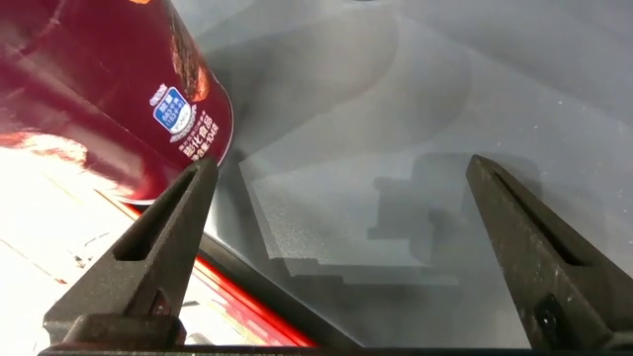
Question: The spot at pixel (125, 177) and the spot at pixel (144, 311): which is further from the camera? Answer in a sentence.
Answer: When the spot at pixel (125, 177) and the spot at pixel (144, 311) are compared by camera distance, the farther is the spot at pixel (125, 177).

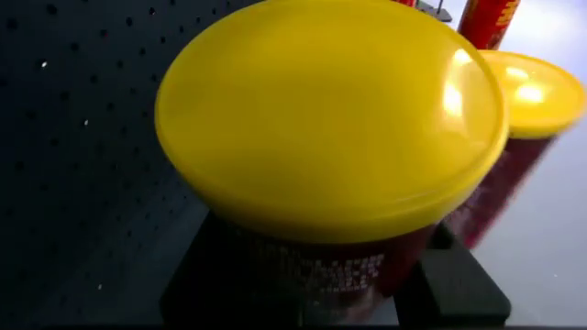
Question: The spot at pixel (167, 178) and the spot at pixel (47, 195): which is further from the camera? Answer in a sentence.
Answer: When the spot at pixel (167, 178) and the spot at pixel (47, 195) are compared by camera distance, the farther is the spot at pixel (167, 178).

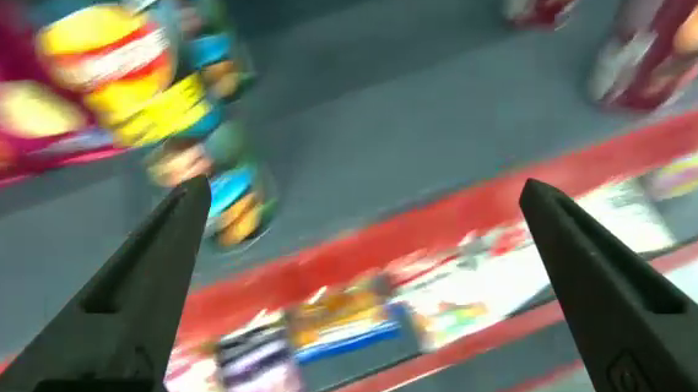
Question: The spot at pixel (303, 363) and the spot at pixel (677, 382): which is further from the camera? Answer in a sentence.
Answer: When the spot at pixel (303, 363) and the spot at pixel (677, 382) are compared by camera distance, the farther is the spot at pixel (303, 363).

